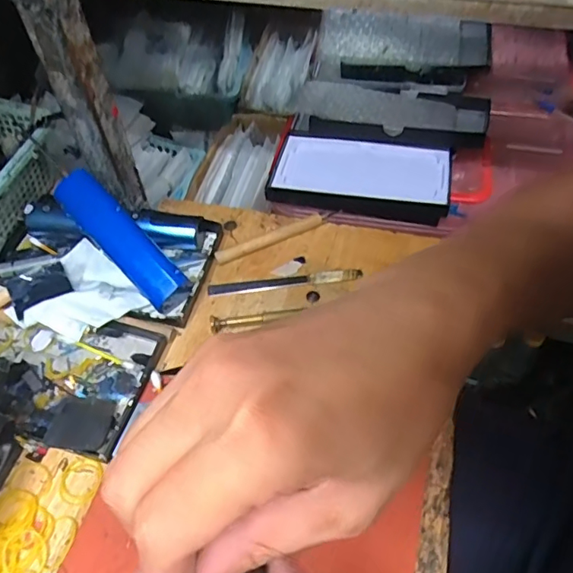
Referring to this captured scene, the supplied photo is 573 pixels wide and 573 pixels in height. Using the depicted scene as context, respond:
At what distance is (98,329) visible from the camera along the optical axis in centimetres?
40.1

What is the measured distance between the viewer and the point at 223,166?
656 millimetres

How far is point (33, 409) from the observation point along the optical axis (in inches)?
14.45

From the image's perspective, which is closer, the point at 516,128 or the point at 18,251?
the point at 18,251

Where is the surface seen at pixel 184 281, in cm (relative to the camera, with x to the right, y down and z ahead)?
(-7.9, -0.4, 40.7)

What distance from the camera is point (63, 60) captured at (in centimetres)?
36.0

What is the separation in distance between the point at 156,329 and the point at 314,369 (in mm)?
265

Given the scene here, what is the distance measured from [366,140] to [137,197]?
236 mm

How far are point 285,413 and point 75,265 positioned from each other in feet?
1.121

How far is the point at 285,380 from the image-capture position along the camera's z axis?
0.161 metres

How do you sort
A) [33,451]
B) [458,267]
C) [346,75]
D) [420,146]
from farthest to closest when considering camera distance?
[346,75], [420,146], [33,451], [458,267]

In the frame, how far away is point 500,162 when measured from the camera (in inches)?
21.63

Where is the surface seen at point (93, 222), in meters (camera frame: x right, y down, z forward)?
(-0.149, -0.050, 0.406)

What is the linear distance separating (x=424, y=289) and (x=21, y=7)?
31.5 centimetres

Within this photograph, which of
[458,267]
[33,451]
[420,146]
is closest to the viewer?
[458,267]

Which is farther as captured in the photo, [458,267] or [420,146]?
[420,146]

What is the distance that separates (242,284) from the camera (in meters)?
0.441

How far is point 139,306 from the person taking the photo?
41.7 centimetres

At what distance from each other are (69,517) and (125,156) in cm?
28.1

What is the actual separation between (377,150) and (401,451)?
0.412 metres

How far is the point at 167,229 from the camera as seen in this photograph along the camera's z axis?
440mm

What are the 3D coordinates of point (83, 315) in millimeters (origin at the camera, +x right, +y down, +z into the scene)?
(-154, 22, 399)

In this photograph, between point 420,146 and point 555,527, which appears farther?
point 420,146
